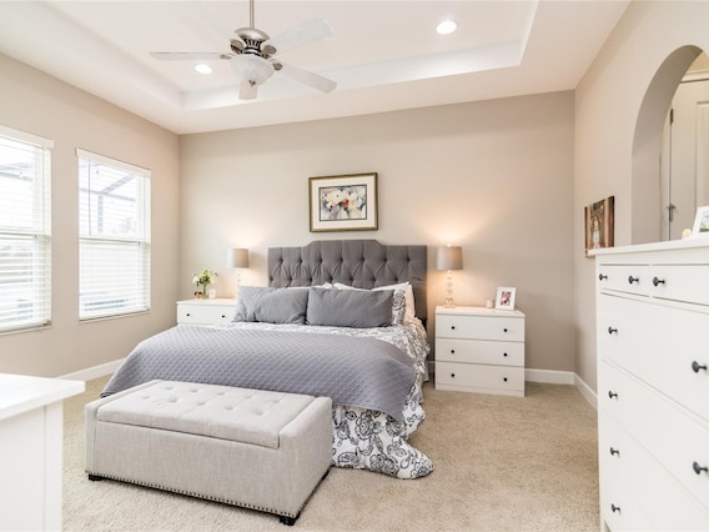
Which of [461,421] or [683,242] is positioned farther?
[461,421]

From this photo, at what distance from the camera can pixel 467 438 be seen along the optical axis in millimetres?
2417

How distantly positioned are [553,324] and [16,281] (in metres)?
4.75

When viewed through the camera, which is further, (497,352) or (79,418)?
(497,352)

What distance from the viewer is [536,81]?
334 centimetres

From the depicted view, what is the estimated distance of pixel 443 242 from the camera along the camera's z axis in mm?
3861

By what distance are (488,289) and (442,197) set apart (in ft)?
3.44

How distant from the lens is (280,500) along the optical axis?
5.31ft

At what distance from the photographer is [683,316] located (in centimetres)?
101

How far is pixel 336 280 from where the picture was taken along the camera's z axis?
4.00 metres

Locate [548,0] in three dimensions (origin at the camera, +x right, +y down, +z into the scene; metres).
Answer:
(1.21, -1.66, 2.31)

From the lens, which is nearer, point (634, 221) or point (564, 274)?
point (634, 221)

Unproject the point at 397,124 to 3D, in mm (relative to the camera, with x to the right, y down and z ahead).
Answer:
(461, -1518, 3955)

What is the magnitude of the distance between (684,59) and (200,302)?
4379 mm

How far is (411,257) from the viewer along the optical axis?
3.81 metres

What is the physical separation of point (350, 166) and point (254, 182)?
1219 mm

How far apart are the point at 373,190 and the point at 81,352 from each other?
3294 millimetres

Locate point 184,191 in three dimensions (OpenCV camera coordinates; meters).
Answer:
(-2.20, -0.96, 4.75)

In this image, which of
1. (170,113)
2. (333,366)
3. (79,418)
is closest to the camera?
(333,366)

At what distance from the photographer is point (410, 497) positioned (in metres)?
1.81

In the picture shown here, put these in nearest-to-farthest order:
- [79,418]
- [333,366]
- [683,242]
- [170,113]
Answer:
1. [683,242]
2. [333,366]
3. [79,418]
4. [170,113]

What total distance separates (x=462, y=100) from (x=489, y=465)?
3.25 meters

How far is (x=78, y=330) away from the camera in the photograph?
347 centimetres
